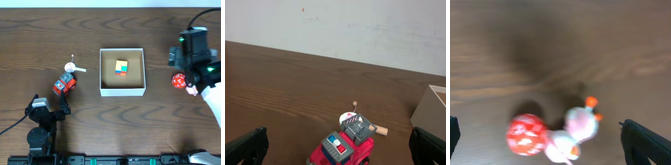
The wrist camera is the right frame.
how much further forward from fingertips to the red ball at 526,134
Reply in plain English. Roughly 0.120 metres ahead of the tips.
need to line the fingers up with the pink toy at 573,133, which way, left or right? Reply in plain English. The pink toy at 573,133? right.
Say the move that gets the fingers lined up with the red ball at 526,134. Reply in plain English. Jog 0.017 metres left and 0.124 metres down.
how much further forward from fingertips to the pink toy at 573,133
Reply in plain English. Approx. 0.146 metres.
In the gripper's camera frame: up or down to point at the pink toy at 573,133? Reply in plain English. Down, in the image.
